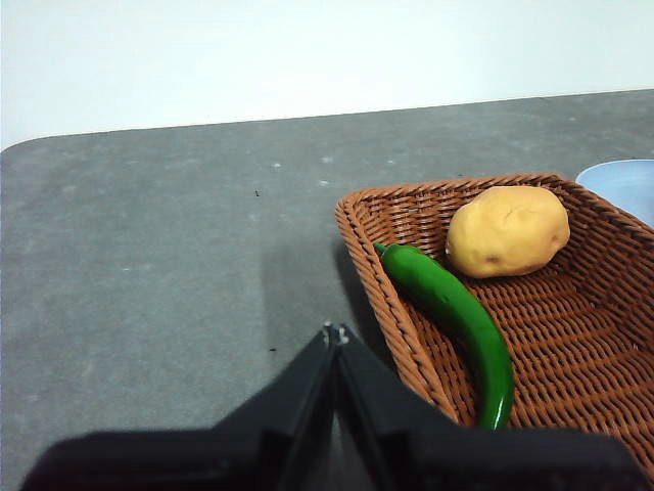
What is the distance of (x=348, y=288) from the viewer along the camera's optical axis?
1.169 ft

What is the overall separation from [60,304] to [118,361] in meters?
0.089

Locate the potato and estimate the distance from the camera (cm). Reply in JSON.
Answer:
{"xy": [508, 231], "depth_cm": 30.6}

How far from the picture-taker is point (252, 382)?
0.279 metres

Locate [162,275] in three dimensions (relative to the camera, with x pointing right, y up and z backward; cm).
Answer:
(-13.9, -2.4, -37.7)

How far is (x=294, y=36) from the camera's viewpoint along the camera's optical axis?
685 millimetres

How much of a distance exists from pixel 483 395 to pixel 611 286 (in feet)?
0.455

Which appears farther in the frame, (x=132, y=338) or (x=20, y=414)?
(x=132, y=338)

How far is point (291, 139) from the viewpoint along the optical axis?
0.658 meters

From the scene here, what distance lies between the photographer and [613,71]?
2.696 feet

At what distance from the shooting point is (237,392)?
0.895 feet

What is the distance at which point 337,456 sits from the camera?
0.771ft

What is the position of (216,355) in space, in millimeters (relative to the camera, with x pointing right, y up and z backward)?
(-76, -70, -299)

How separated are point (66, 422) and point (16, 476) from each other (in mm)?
34

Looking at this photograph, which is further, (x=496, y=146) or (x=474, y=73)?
(x=474, y=73)

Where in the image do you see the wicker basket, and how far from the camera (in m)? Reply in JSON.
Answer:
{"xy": [409, 339], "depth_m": 0.215}

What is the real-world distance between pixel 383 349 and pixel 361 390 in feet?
0.697

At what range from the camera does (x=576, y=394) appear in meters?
0.252
